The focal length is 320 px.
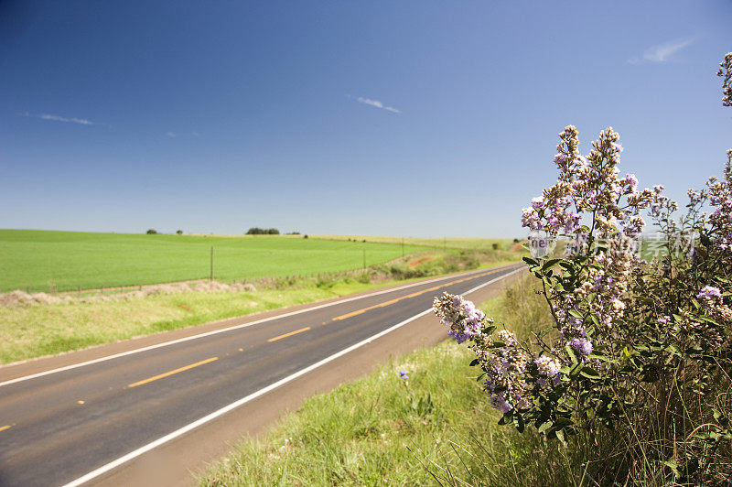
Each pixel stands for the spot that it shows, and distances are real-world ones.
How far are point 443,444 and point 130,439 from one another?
5.83 m

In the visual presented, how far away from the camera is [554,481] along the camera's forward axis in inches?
86.2

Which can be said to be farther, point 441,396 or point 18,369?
point 18,369

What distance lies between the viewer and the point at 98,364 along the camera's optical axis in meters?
9.22

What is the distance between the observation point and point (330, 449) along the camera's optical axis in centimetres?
401

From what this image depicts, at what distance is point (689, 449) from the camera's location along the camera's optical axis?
6.54 feet

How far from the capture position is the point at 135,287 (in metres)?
24.4

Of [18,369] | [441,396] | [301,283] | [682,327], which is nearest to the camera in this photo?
[682,327]

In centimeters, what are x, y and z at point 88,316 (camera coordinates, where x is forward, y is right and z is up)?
(1255, -1103, -289)

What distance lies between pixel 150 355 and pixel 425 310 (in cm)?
1223

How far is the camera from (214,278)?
98.6ft

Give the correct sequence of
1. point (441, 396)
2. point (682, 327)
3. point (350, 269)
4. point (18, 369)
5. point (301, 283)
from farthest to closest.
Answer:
point (350, 269) → point (301, 283) → point (18, 369) → point (441, 396) → point (682, 327)

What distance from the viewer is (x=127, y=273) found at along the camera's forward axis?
3108 cm

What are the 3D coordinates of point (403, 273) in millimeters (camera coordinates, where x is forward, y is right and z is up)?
(35344, 4147, -3327)

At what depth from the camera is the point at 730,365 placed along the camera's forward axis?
2.24 m

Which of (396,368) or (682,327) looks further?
(396,368)

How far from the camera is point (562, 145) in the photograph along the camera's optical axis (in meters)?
2.35

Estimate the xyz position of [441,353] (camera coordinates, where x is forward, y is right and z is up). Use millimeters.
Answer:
(7820, 1869, -2730)

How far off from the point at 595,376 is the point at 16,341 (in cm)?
1529

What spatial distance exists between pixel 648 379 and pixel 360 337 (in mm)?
10839

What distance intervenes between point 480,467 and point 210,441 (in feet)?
16.7

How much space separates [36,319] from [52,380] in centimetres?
540

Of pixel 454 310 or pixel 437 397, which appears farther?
pixel 437 397
